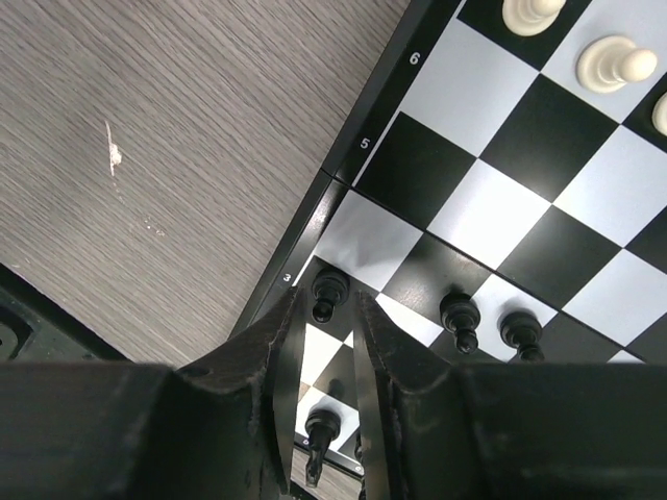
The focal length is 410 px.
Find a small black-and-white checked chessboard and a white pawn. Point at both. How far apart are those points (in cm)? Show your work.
Small black-and-white checked chessboard: at (511, 184), depth ≈ 14.2 cm
White pawn: at (612, 63), depth ≈ 11.6 cm
Difference in the image plane ≈ 3.6 cm
Depth difference = 14.2 - 11.6 = 2.6 cm
Straight-line distance = √(difference in the image plane² + depth difference²) = √(3.6² + 2.6²) = 4.4 cm
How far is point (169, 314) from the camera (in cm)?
21.2
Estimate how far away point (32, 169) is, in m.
0.19
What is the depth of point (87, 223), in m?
0.20
